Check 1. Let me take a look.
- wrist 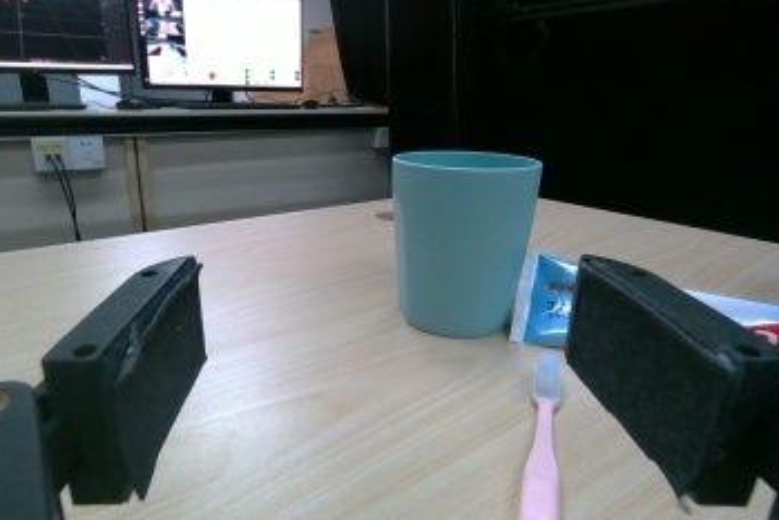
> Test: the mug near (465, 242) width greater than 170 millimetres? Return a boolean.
False
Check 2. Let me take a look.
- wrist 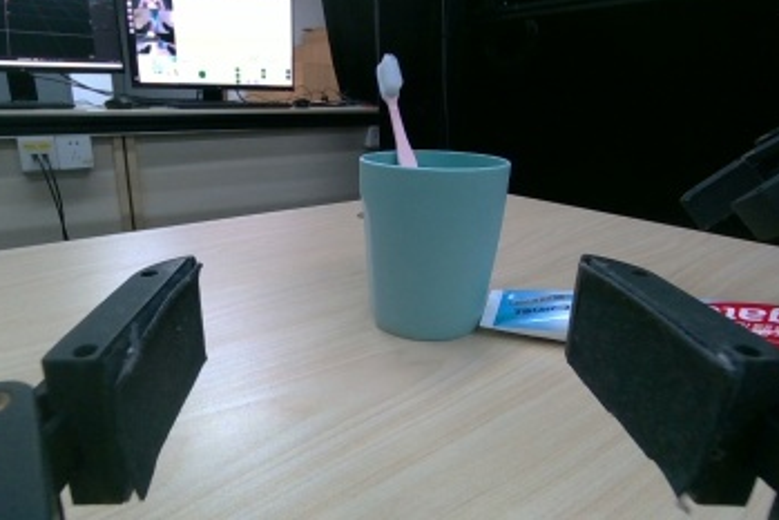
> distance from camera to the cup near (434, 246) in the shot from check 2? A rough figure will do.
It's roughly 258 millimetres from the lens.
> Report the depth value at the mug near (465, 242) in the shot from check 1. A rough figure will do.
Its depth is about 260 millimetres.
